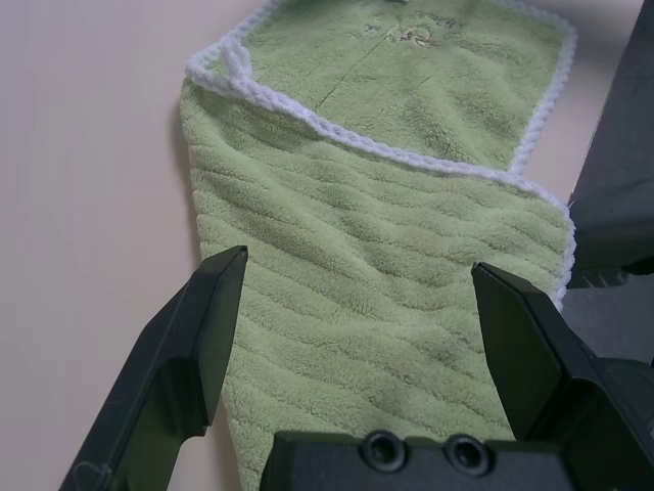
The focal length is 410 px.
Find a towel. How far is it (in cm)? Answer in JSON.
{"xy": [362, 133], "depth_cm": 25.3}
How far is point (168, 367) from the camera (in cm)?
7.8
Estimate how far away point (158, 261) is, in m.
0.215
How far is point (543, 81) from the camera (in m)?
0.283
